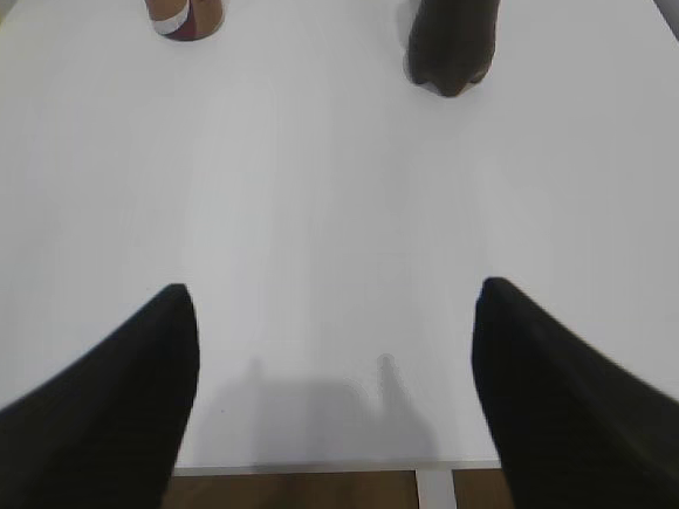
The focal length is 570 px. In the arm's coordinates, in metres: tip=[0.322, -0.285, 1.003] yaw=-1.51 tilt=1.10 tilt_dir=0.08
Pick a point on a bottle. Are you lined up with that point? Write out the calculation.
Bottle: at (451, 43)
Going straight down, the gripper lands at: (351, 504)
Error right in the image ≈ 0.074 m
Error up in the image ≈ 0.255 m
Image right, in the arm's axes = (cos(yaw), sin(yaw)) = (cos(-1.51), sin(-1.51)) = (0.061, -0.998)
Image up, in the arm's axes = (-sin(yaw), cos(yaw)) = (0.998, 0.061)
Move = error right × image right + error up × image up = 0.074 × (0.061, -0.998) + 0.255 × (0.998, 0.061) = (0.259, -0.058) m
Target = tip + move = (0.322, -0.285) + (0.259, -0.058) = (0.581, -0.343) m
Distance to move = √(0.259² + (-0.058)²) = 0.265 m
Lined up (within 0.02 m)? 0.265 ≥ 0.02, so no
